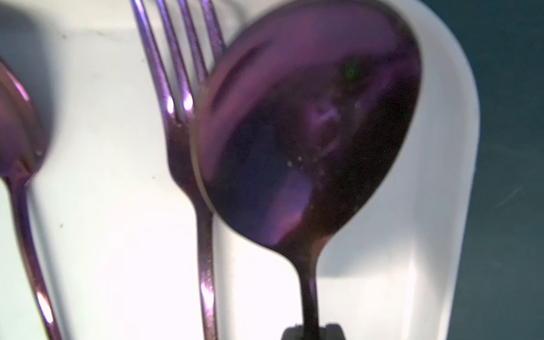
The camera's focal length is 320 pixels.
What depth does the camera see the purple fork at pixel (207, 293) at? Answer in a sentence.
The picture puts the purple fork at pixel (207, 293) at a depth of 117 millimetres.
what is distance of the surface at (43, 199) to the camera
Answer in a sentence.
From the lens, the surface at (43, 199) is about 117 millimetres away.
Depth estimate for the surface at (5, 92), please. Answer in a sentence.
The surface at (5, 92) lies at roughly 95 millimetres from the camera.
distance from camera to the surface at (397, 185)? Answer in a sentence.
The distance between the camera and the surface at (397, 185) comes out to 95 millimetres.
